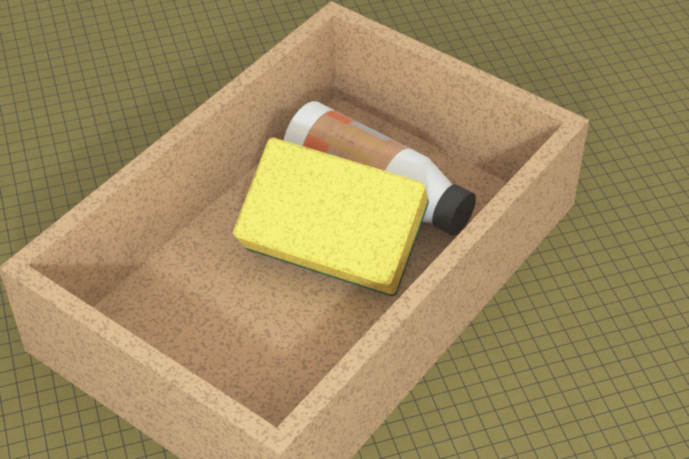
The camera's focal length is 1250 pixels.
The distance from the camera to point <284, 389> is 719 mm.
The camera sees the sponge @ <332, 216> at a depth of 745 mm.
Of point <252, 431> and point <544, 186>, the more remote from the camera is point <544, 186>.
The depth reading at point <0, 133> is 872 mm.
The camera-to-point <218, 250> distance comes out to 792 mm.
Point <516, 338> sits 747 mm from the camera.
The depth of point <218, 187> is 818 mm.
